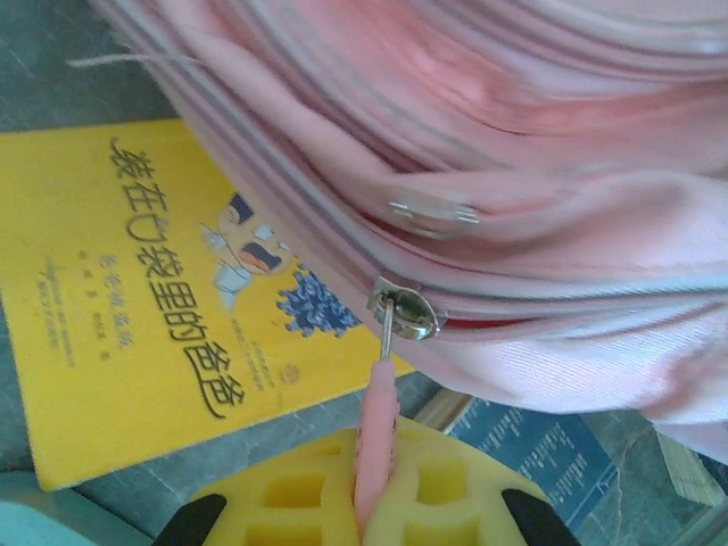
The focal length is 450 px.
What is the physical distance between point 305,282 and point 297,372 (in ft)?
0.140

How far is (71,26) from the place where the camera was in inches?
7.85

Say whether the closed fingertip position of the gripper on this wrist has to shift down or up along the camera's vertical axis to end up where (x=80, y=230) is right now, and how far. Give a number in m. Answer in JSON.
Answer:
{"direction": "up", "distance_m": 0.053}

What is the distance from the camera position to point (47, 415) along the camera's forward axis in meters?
0.173

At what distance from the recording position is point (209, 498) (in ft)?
0.205

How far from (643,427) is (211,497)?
33.8cm

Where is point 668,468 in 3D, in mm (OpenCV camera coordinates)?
(219, 137, 313)

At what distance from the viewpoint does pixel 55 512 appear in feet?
0.539

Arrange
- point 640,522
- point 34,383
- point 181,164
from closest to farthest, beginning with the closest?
point 34,383 < point 181,164 < point 640,522

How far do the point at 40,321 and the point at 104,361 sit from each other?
0.028m

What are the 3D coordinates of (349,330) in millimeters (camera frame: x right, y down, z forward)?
(-4, 28, 224)

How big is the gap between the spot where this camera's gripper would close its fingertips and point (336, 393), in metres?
0.125

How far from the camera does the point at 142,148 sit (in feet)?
0.640

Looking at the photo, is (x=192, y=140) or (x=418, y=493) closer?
(x=418, y=493)

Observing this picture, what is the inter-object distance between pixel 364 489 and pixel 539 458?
0.246m

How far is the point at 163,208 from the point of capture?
0.641 ft

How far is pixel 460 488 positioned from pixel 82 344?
6.69 inches

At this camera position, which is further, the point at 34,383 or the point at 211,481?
the point at 211,481

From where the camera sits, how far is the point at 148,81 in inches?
8.22

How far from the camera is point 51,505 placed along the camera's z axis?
0.166m

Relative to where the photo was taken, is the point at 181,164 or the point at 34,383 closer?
the point at 34,383

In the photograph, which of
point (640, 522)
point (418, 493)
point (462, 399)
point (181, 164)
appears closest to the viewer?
point (418, 493)

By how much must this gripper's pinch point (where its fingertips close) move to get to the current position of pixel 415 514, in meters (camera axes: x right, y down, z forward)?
(0.006, -0.003, -0.036)

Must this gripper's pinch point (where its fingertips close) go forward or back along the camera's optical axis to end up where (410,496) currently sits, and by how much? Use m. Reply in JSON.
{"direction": "back", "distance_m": 0.031}

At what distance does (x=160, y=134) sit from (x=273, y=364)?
116 mm

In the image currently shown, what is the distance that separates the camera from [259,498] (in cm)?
6.4

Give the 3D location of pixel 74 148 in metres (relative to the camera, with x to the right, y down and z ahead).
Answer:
(-0.119, -0.053, 0.186)
